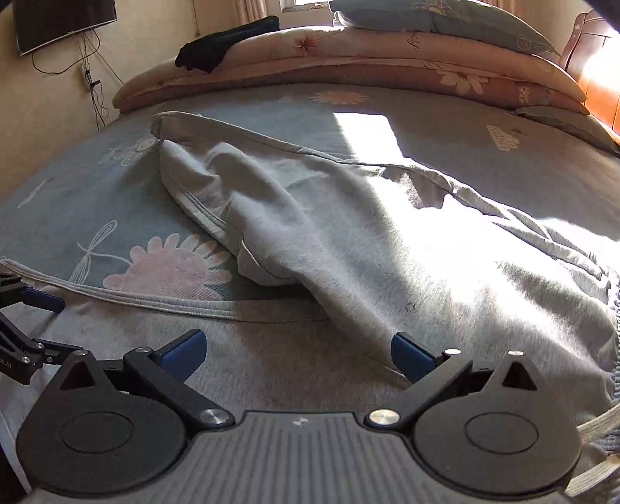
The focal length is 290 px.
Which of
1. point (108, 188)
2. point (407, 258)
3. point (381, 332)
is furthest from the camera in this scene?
point (108, 188)

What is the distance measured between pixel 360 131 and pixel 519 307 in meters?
0.379

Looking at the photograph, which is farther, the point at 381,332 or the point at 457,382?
the point at 381,332

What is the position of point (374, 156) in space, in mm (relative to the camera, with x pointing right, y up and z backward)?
(100, 148, -363)

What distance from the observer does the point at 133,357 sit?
78 mm

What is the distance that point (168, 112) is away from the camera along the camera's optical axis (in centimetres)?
43.0

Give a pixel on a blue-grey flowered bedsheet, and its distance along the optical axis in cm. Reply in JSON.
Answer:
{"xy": [271, 104], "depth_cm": 61.6}

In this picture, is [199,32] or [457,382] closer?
[457,382]

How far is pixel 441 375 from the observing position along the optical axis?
7.3cm

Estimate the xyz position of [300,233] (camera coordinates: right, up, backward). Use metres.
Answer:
(0.001, 0.024, -0.211)

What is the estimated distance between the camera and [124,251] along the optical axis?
0.289 meters

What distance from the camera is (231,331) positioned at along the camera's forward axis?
197 millimetres

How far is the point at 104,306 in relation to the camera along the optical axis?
228mm

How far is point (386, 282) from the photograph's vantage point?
7.99 inches

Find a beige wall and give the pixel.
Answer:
[47,89]

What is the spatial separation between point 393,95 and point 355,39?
0.779ft

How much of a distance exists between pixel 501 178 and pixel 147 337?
17.38 inches

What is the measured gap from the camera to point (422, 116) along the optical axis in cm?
48.9

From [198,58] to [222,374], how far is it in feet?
3.381
